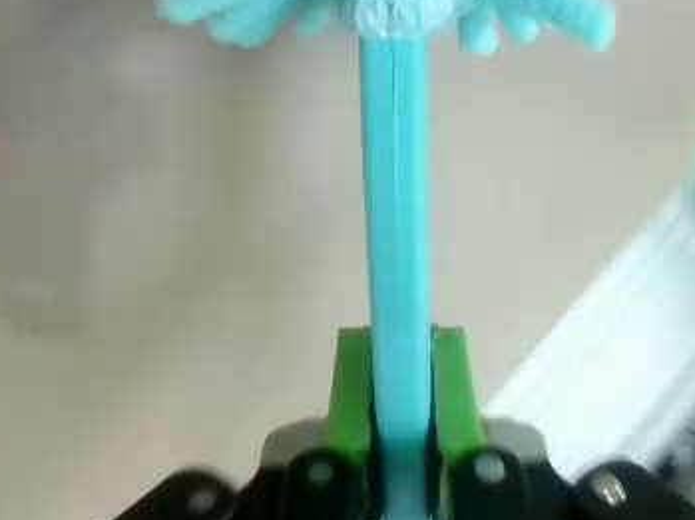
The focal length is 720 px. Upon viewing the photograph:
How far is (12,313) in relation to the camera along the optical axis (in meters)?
0.186

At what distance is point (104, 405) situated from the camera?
0.212 meters

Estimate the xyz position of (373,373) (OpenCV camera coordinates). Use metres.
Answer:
(0.004, 0.020, 0.125)

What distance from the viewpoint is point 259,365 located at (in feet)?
0.760

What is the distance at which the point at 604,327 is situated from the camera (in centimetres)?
56.4

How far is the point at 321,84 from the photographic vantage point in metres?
0.196

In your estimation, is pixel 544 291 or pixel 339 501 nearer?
pixel 339 501

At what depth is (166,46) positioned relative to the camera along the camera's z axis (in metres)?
0.172

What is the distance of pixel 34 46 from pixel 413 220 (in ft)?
0.341

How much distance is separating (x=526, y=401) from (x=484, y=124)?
1.258ft

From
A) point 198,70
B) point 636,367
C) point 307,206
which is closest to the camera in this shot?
point 198,70

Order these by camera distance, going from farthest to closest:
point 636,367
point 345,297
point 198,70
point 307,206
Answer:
point 636,367 > point 345,297 > point 307,206 > point 198,70

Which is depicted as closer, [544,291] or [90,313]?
[90,313]

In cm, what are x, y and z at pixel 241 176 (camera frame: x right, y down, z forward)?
(-2.9, -2.3, 19.8)

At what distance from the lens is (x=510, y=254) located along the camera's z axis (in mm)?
260

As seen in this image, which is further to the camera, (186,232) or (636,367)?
(636,367)

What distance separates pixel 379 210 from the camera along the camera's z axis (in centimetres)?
11.9

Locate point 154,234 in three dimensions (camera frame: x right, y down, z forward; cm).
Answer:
(-5.3, -0.7, 19.4)

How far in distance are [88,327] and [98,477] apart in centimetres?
5.9

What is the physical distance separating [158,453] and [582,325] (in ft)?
1.326

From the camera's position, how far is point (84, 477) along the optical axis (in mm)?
221

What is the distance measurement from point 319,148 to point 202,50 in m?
0.046

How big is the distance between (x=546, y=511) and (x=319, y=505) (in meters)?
0.034
